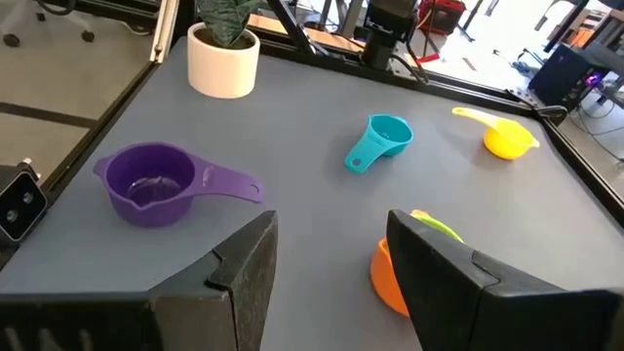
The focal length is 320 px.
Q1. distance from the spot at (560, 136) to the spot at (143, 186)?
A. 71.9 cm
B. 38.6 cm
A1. A.

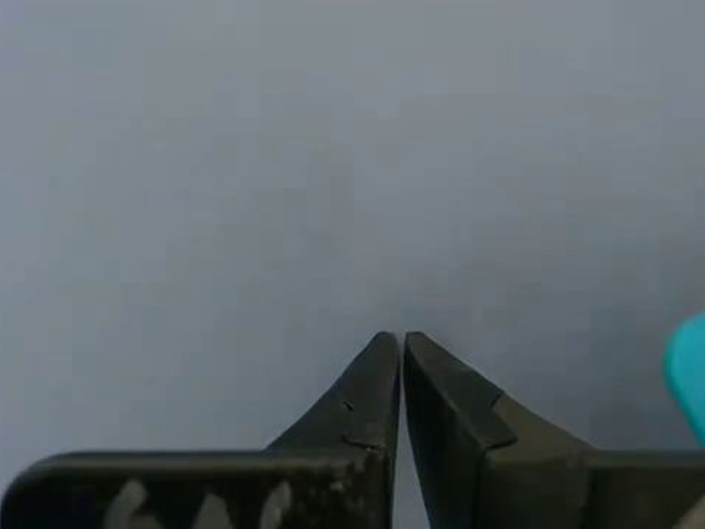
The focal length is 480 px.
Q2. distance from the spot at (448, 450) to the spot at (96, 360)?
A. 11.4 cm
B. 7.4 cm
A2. B.

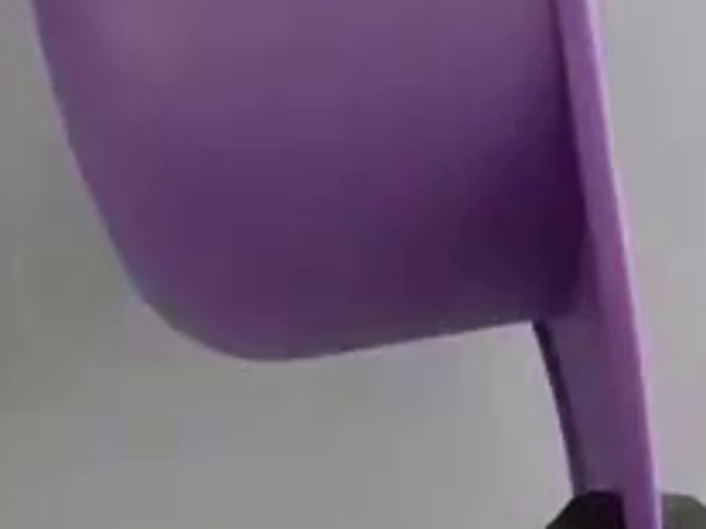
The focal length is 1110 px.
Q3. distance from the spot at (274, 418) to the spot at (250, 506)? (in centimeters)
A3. 1.3 cm

